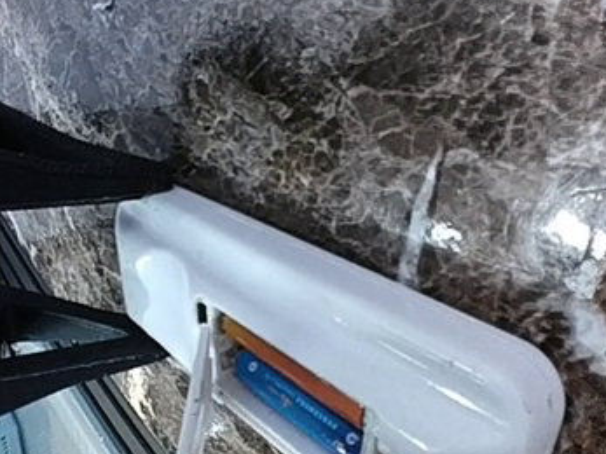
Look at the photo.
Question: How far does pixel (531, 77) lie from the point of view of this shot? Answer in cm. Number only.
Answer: 8.0

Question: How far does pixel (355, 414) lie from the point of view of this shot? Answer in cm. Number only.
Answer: 10.3

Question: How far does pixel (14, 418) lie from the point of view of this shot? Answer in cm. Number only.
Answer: 62.9

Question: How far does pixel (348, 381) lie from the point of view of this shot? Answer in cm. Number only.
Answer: 10.0

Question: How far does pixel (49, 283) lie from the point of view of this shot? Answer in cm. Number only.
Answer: 31.6

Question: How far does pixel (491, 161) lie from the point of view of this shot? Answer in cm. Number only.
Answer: 8.9

